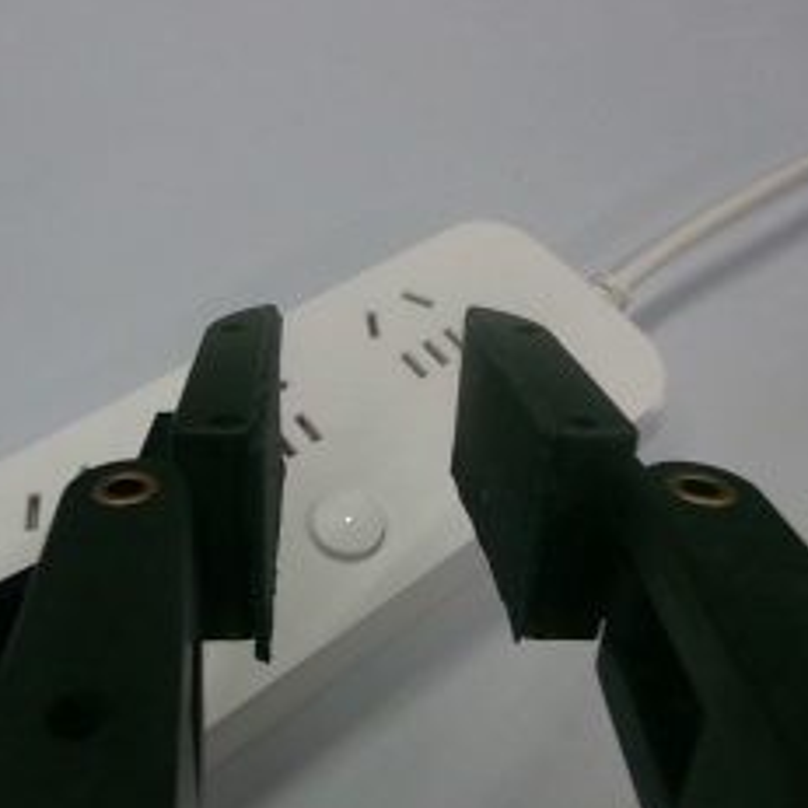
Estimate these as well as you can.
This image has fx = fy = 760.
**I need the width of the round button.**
About 1.4 cm

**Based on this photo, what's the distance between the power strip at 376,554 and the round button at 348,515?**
About 0.9 cm

